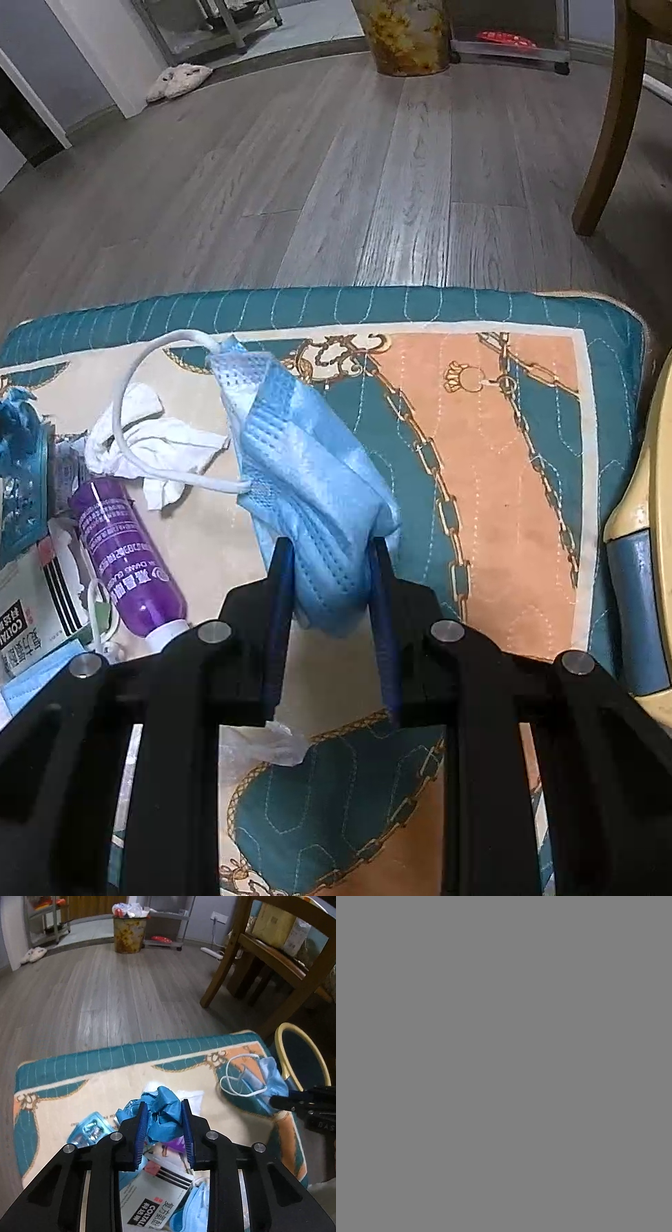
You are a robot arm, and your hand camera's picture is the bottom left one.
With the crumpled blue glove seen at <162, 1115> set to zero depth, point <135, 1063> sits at 12.0 centimetres.
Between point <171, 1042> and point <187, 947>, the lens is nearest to point <171, 1042>.
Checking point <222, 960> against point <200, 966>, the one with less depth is point <222, 960>.
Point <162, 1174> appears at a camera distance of 15.5 centimetres.
